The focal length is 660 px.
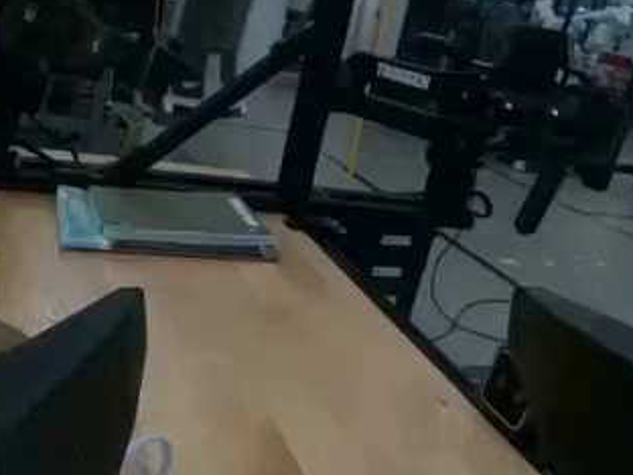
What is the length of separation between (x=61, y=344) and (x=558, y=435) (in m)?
0.069

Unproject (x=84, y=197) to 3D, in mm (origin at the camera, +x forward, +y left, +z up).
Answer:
(694, 252, 43)

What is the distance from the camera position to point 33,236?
1.963ft

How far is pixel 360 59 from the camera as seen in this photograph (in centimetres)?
80.0

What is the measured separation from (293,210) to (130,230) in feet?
0.859

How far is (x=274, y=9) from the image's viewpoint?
15.801 feet

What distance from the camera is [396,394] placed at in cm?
49.7

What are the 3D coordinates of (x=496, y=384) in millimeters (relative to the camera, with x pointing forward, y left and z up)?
(479, -125, -103)

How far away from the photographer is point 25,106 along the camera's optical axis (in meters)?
0.679

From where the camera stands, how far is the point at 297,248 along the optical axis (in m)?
0.731

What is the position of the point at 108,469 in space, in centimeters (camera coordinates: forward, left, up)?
(8.7, 2.8, -3.1)

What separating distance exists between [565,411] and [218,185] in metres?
0.771

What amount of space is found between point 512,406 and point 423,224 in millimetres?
483

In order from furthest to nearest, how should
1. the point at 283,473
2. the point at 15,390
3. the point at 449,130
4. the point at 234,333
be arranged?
the point at 449,130
the point at 234,333
the point at 283,473
the point at 15,390

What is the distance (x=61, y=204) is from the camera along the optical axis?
665 millimetres

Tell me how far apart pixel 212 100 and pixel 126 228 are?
7.98 inches

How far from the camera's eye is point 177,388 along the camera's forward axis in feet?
1.436

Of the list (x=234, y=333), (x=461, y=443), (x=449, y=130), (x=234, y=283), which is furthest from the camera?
(x=449, y=130)

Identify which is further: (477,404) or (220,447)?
(477,404)

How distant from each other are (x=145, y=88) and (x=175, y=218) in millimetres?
146

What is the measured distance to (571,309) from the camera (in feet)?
0.315

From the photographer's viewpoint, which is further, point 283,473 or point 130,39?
point 130,39

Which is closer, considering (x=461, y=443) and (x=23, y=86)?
(x=461, y=443)
